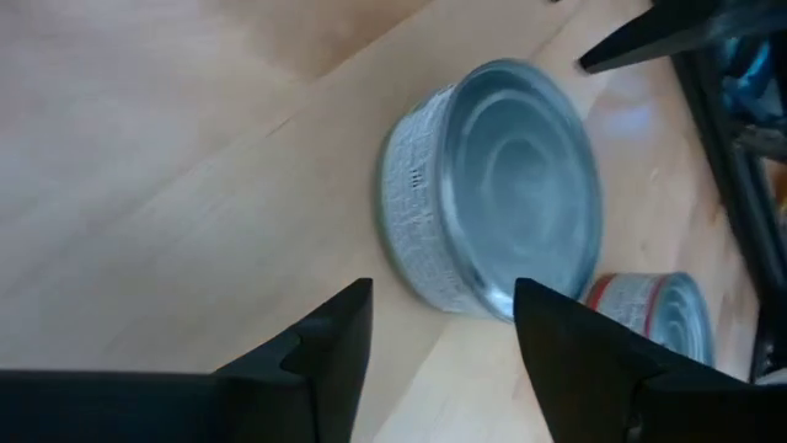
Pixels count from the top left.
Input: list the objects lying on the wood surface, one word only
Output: cans
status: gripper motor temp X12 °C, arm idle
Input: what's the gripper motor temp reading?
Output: X12 °C
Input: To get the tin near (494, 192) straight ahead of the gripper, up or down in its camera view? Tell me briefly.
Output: Nudge it up.
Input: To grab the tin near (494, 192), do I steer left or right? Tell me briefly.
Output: That's right.
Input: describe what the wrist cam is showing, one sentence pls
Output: Black gripper fingers are near a metal can with a white printed label on a light wooden surface, with a smaller red-trimmed can close by and some dark objects at the right edge.
